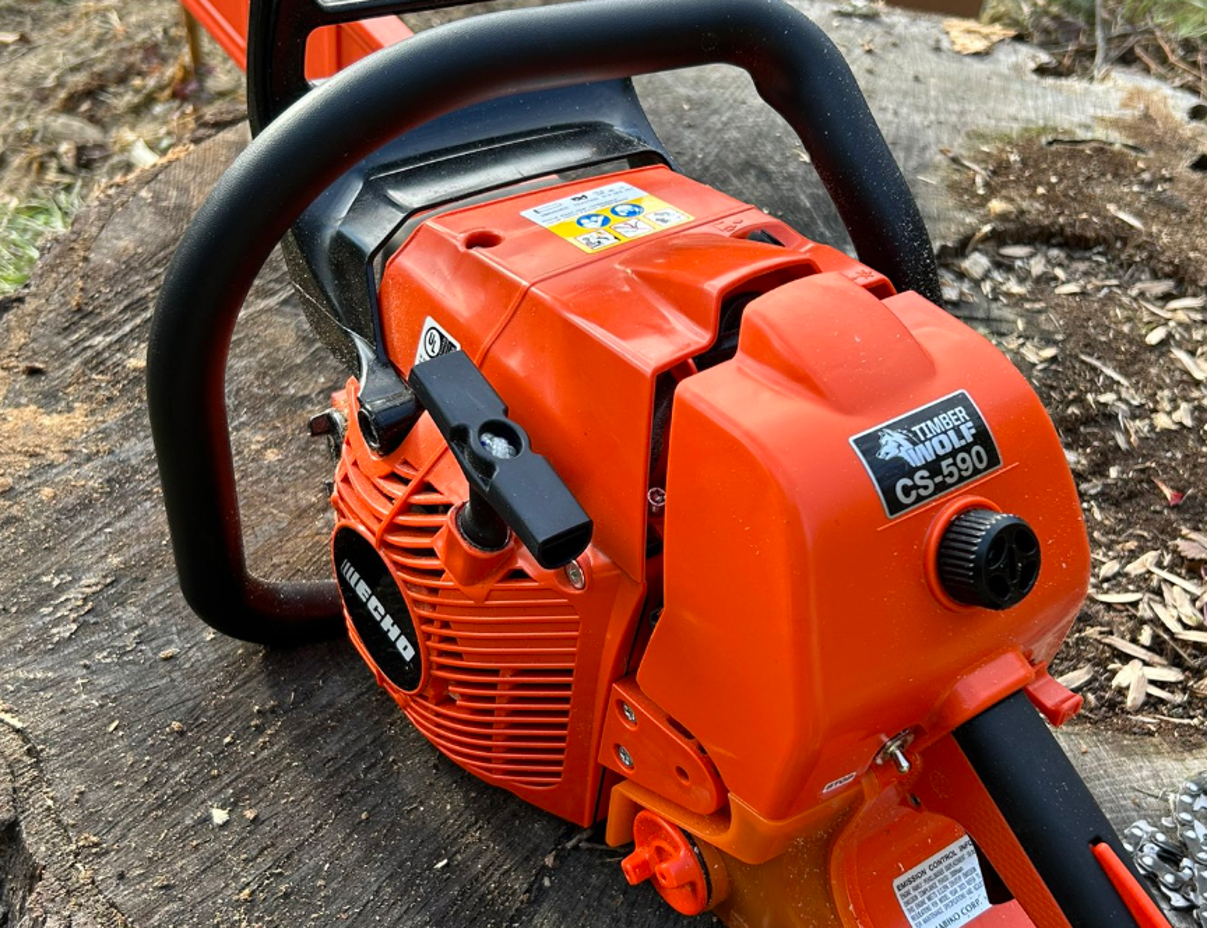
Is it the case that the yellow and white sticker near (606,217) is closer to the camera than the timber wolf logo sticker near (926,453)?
No.
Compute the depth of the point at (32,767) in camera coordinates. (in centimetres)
78.8
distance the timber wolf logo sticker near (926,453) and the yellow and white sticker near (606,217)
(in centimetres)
18.6
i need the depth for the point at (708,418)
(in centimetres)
60.4
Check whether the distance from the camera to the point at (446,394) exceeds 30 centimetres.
Yes.
